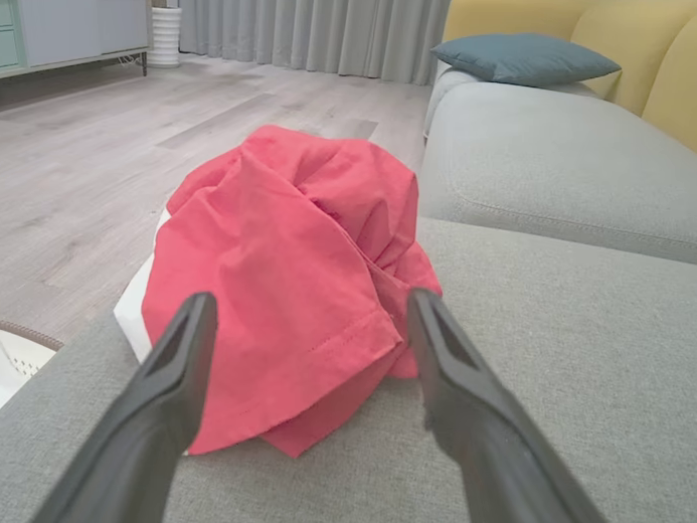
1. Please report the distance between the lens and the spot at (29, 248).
106 cm
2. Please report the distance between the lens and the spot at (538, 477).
6 cm
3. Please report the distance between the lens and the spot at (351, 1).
356 cm
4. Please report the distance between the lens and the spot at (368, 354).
20 cm
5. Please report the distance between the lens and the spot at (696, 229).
69 cm
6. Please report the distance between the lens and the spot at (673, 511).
24 cm
